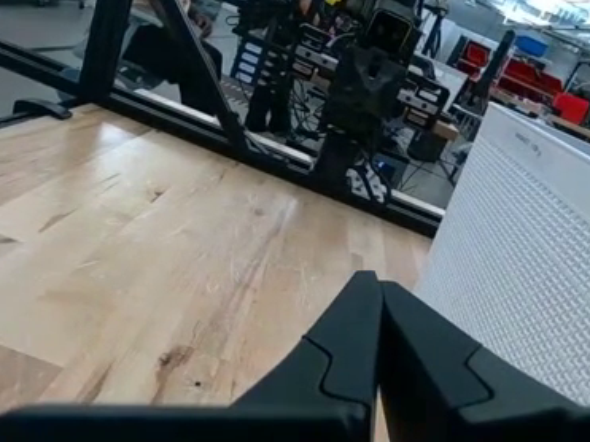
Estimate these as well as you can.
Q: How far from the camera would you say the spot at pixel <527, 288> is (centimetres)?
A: 25.8 centimetres.
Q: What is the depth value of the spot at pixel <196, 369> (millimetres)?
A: 338 millimetres.
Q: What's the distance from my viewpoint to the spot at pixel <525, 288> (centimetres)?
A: 26.0 centimetres.
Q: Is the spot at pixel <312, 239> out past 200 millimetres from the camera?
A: Yes.
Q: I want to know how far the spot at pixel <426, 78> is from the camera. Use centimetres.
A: 57.3 centimetres.
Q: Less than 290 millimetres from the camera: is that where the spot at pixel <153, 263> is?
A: No.
